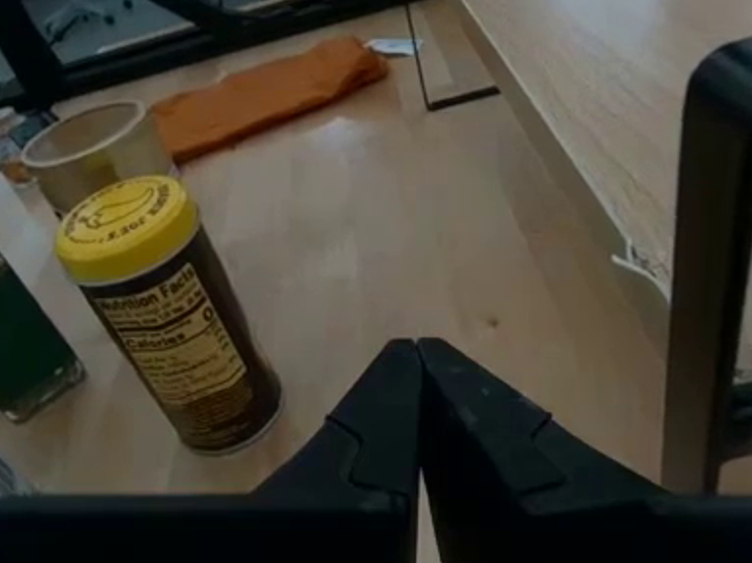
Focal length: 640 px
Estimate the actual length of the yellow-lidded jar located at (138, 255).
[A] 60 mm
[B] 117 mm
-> [B]
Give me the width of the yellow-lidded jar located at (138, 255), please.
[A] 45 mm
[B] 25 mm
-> [A]
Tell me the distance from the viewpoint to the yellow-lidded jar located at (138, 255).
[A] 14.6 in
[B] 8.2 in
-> [B]
